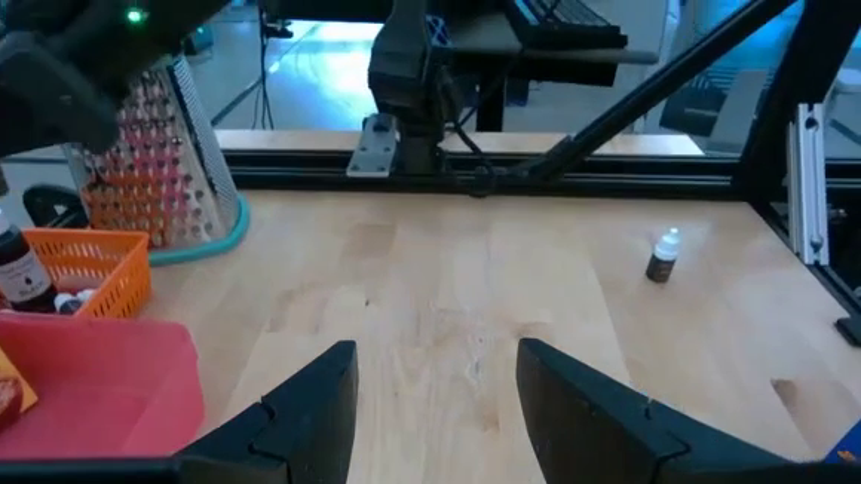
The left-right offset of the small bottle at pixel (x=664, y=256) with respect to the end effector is 0.218 m right.
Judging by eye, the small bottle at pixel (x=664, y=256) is 0.399 m from the camera.
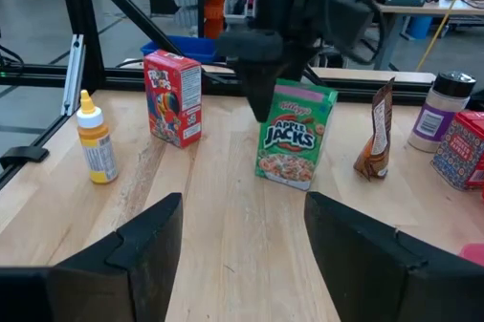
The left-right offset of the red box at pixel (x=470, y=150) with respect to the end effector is 0.300 m right.
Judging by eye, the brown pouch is 0.371 m from the camera.
